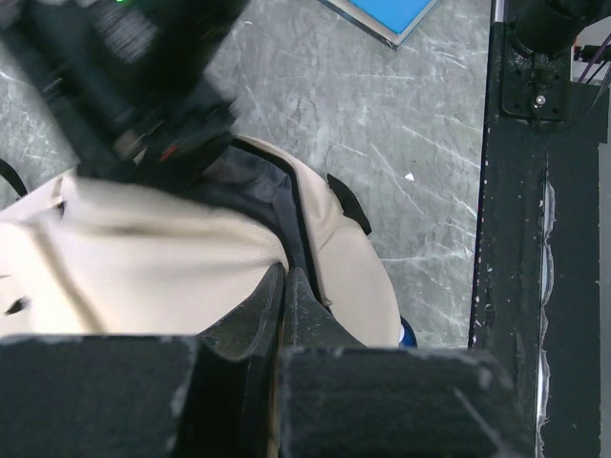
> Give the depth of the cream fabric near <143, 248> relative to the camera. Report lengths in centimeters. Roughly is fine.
23
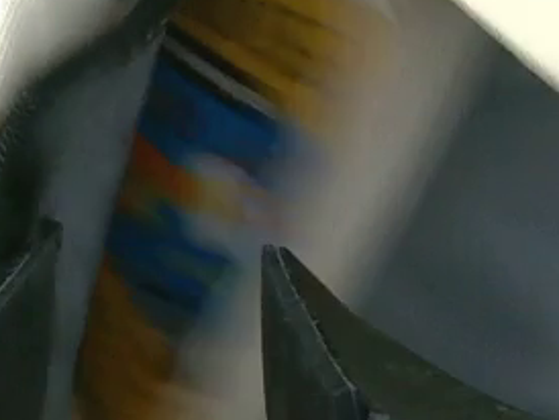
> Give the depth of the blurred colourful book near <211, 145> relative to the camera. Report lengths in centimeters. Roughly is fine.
21
